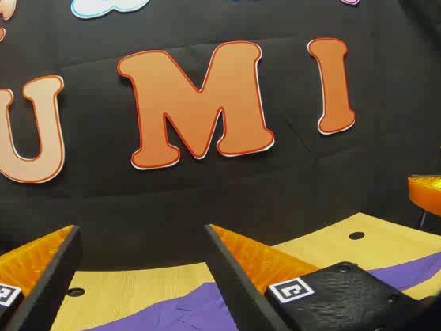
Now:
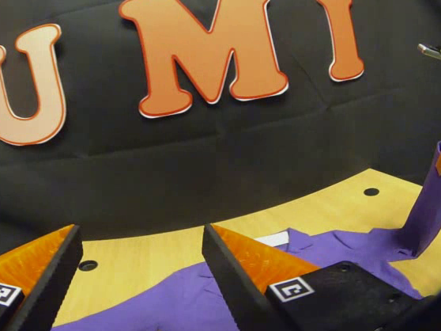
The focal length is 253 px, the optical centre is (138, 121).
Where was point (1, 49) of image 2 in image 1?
[9, 93]
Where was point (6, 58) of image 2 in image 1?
[13, 103]
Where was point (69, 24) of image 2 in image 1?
[72, 76]
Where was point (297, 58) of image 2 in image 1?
[285, 113]
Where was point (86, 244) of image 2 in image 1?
[77, 273]
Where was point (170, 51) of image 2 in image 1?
[162, 109]
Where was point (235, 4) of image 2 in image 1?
[227, 62]
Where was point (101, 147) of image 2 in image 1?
[95, 191]
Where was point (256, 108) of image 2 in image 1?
[242, 161]
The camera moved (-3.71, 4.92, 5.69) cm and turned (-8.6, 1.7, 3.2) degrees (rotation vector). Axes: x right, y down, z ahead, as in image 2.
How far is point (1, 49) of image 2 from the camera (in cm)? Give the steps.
Same point in image 1: (9, 93)
Lens distortion: too large to triangulate
Estimated depth ≈ 61.0 cm
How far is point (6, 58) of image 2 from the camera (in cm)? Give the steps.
Same point in image 1: (13, 103)
Lens distortion: too large to triangulate
Estimated depth ≈ 61.6 cm
